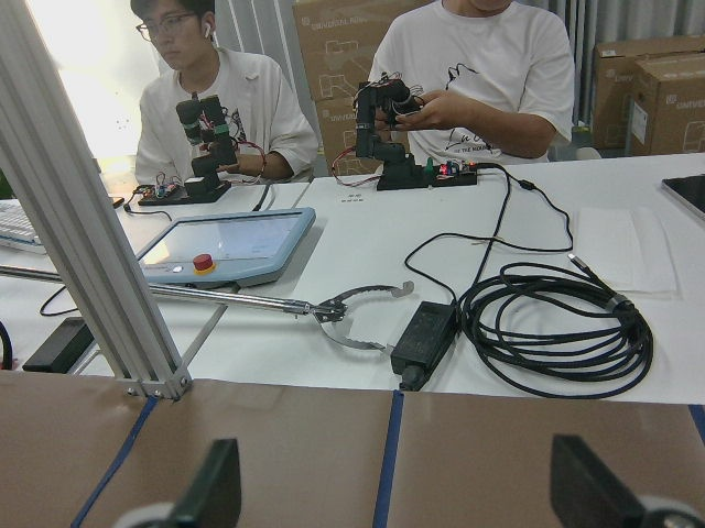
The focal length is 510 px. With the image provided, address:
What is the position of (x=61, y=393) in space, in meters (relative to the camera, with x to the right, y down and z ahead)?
(-0.312, 0.137, 0.542)

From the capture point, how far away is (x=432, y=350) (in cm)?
57.8

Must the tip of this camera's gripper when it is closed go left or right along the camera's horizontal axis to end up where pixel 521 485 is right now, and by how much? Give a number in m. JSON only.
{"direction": "right", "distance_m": 0.110}

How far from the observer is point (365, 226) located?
915mm

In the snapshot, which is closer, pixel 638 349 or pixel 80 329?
pixel 638 349

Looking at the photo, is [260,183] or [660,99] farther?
[660,99]

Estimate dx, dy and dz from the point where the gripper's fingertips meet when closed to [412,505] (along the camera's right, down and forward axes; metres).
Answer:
(0.030, 0.119, 0.215)

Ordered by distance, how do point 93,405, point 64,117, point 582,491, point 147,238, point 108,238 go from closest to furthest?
1. point 582,491
2. point 64,117
3. point 108,238
4. point 93,405
5. point 147,238

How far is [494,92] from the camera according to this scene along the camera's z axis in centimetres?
129.3

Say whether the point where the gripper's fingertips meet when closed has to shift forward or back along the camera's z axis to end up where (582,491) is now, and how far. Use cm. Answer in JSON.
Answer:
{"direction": "back", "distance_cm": 3.5}

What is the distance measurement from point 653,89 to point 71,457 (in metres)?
2.526

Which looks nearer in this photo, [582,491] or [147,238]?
[582,491]

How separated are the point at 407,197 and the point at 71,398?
0.661 metres

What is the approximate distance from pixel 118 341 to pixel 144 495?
0.138 metres

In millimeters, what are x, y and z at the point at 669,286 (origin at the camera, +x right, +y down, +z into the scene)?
(395, 28, 643)

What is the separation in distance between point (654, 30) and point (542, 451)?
3.112 meters

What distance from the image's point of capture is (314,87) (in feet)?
9.087

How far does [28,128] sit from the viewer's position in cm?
36.5

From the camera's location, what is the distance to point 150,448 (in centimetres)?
45.9

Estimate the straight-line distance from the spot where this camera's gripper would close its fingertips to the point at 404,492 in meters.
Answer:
0.254

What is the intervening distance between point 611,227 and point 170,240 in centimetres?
74.2

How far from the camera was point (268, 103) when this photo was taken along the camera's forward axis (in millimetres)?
1420

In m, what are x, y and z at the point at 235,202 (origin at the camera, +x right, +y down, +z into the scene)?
(-0.255, -0.131, 1.093)

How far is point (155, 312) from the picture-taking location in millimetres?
469

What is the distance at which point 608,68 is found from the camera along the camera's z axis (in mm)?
2568

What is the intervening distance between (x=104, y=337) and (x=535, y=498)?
0.390m

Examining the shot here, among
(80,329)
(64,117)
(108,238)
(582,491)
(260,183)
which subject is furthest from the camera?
(260,183)
